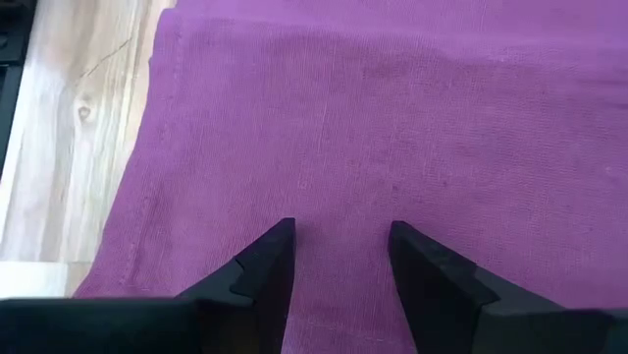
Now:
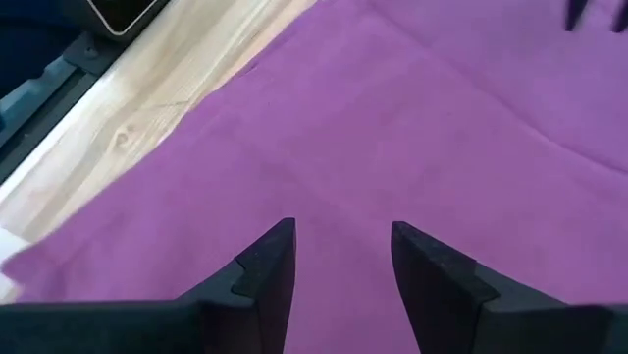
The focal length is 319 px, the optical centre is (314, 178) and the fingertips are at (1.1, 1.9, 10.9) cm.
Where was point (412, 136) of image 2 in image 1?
out of view
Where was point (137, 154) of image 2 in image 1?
[110, 123]
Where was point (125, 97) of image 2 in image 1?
[62, 69]
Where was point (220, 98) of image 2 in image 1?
[176, 15]
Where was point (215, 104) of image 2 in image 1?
[174, 22]
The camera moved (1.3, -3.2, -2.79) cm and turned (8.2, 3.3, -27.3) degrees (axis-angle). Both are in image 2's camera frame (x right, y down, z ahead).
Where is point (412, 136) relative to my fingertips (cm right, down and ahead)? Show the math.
In image 1: out of view, so can't triangulate
Depth by eye ~ 17.3 cm
Right of the camera = (x - centre x) * depth / focal length = (412 - 314) * 17.3 / 319 = 5.3 cm
Down from the camera = (y - centre y) * depth / focal length = (136 - 178) * 17.3 / 319 = -2.3 cm
Offset = (right, down, depth) - fingertips = (5.3, -2.3, 17.3) - (1.1, 1.9, 10.9) = (4.2, -4.2, 6.4) cm
Is that point where the fingertips would close? no
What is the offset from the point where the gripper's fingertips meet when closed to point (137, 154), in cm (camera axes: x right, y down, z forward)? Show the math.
In image 1: (110, 123)
Lens distortion: small
Without the rotation = (110, 123) rotated by (-8.2, -3.3, 27.3) degrees = (130, 75)
Parallax in y = 75 - 154 = -79 px
Pixels from centre = 75 - 178 = -103 px
Depth = (focal length * move down - pixels from centre * move ahead) / parallax = (319 * (-3.2) - (-103) * (-2.79)) / (-79) = (-1020.8 - 287.37) / (-79) = -1308.17 / (-79) = 16.6 cm
Right of the camera = (x - centre x) * depth / focal length = (137 - 314) * 16.6 / 319 = -9.2 cm
Down from the camera = (y - centre y) * depth / focal length = (154 - 178) * 16.6 / 319 = -1.2 cm
Offset = (right, down, depth) - fingertips = (-9.2, -1.2, 16.6) - (1.1, 1.9, 10.9) = (-10.3, -3.1, 5.7) cm
Is that point where the fingertips would close? no
